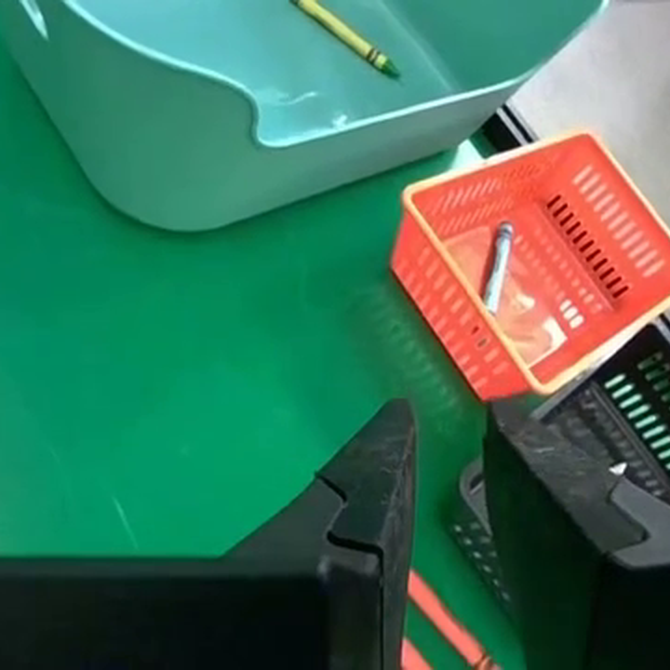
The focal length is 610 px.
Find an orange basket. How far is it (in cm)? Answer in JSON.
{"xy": [600, 267], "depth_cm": 37.7}
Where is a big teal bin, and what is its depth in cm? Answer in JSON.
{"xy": [224, 114], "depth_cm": 20.0}
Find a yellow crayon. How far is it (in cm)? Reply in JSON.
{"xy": [384, 66], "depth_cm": 38.5}
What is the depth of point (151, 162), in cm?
22.8
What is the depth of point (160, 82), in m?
0.184
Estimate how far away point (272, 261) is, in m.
0.300
